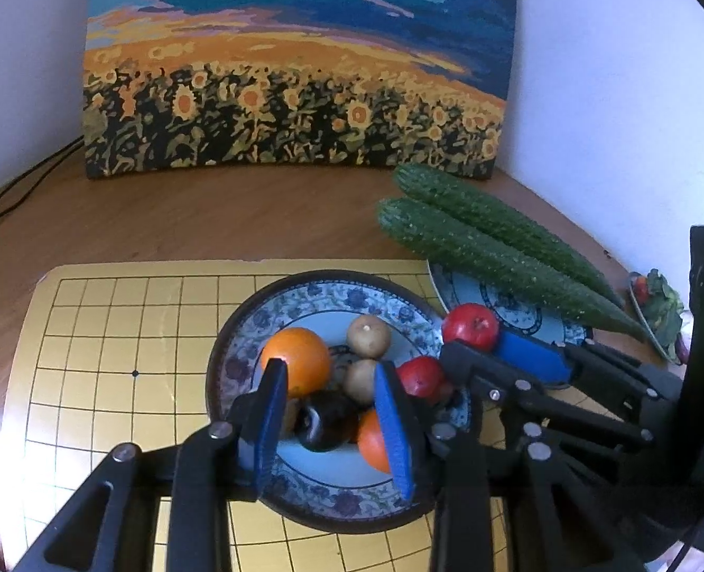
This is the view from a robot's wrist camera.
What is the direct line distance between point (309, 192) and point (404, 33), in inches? Straight line: 8.2 inches.
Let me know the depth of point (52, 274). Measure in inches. Estimated at 6.0 inches.
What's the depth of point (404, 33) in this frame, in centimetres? Estimated at 26.2 centimetres.
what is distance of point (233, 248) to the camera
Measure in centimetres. About 21.8 centimetres from the camera.
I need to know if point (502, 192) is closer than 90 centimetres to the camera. yes
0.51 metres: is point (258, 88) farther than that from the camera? no
